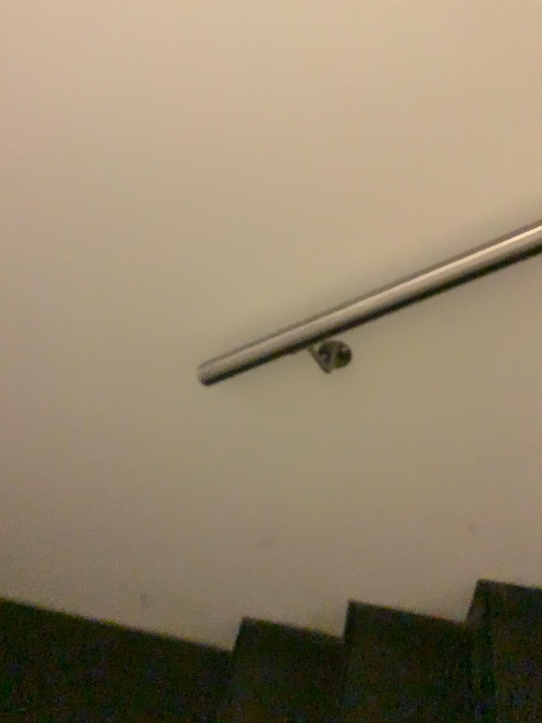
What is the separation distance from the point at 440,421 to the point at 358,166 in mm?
485

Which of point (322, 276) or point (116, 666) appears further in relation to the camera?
point (116, 666)

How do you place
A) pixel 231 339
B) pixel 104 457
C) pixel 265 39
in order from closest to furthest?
pixel 265 39
pixel 231 339
pixel 104 457

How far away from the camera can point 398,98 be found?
0.81m

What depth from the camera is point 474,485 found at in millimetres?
1169

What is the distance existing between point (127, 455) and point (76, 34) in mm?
819

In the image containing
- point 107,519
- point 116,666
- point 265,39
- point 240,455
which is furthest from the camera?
point 116,666

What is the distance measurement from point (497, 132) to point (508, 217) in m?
0.12

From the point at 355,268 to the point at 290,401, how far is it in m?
0.30

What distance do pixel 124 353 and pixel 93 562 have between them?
723 mm

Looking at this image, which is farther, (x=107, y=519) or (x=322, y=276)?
(x=107, y=519)

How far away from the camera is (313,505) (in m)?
1.29

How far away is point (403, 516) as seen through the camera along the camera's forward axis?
1255 mm

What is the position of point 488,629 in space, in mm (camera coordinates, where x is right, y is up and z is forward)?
(457, -577, 1276)

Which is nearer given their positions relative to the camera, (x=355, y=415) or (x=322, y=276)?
(x=322, y=276)

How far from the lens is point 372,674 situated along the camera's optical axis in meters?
1.32

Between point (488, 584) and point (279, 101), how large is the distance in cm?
107

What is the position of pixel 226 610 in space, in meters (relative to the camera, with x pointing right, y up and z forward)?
(-0.12, -0.67, 1.60)

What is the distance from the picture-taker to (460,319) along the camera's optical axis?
975 millimetres

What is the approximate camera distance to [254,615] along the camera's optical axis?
1.59 meters

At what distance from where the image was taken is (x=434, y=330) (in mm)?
998

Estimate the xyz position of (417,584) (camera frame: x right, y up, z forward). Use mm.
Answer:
(333, -519, 1373)

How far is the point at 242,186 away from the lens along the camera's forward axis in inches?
36.6
